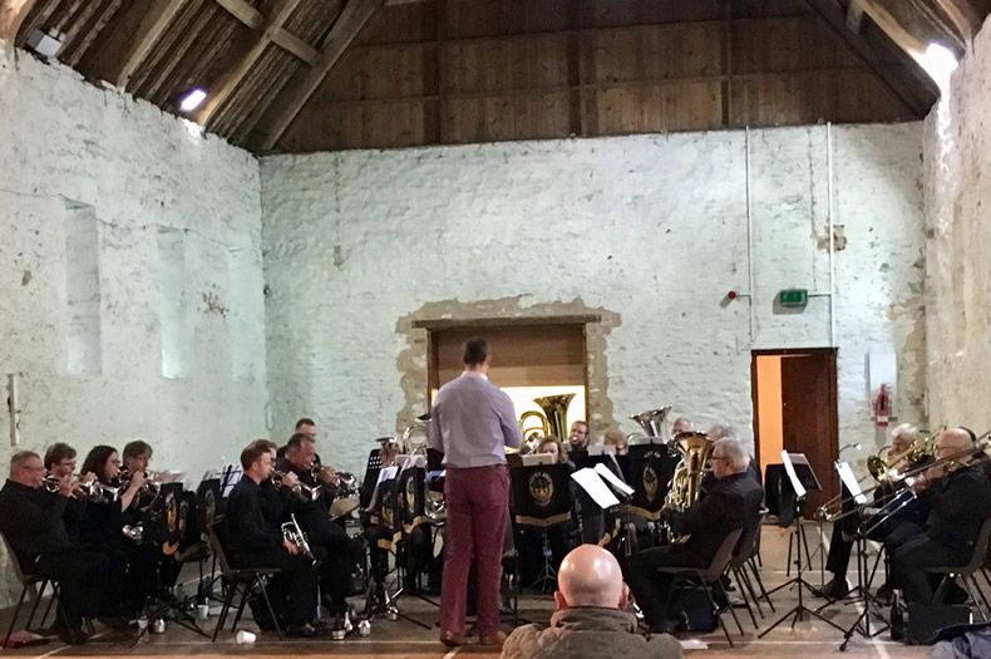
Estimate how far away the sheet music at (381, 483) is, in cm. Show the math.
Opposite edges: (388, 465), (374, 508)
Physical span: about 27.0 cm
Apparent span = sqrt((388 - 374)^2 + (508 - 465)^2) = 45 px
Focal length: about 1150 px
Distance from the camera = focal length * physical span / apparent span = 1150 * 27.0 / 45 = 690.0 cm
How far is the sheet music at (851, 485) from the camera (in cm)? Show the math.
Opposite edges: (839, 461), (861, 504)
Physical span: about 30.3 cm
Apparent span = sqrt((861 - 839)^2 + (504 - 461)^2) = 48 px
Distance from the camera = focal length * physical span / apparent span = 1150 * 30.3 / 48 = 725.9 cm
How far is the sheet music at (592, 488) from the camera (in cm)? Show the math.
Opposite edges: (579, 469), (613, 506)
Physical span: about 26.0 cm
Apparent span = sqrt((613 - 579)^2 + (506 - 469)^2) = 50 px
Distance from the camera = focal length * physical span / apparent span = 1150 * 26.0 / 50 = 598.0 cm
